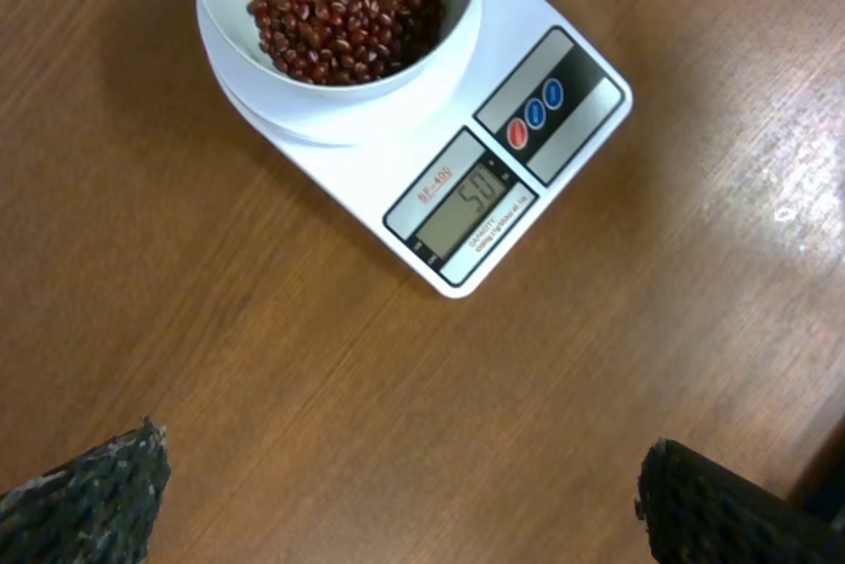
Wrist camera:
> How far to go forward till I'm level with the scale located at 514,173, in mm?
200 mm
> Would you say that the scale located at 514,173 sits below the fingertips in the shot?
No
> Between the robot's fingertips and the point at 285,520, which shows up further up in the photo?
The robot's fingertips
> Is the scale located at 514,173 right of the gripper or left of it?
Right
